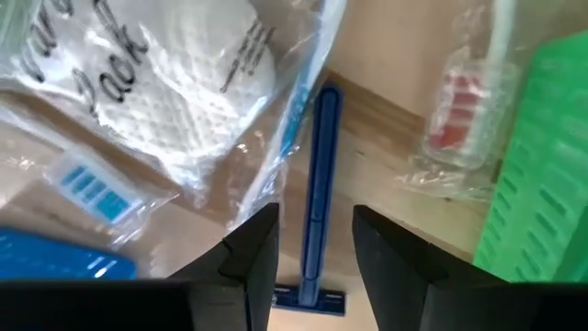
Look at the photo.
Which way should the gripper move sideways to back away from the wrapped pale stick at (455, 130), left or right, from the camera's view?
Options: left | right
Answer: left
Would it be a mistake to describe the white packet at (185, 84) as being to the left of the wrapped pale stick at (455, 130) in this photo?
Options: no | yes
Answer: no
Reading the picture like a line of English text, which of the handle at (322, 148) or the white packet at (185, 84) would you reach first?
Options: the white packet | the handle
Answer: the white packet
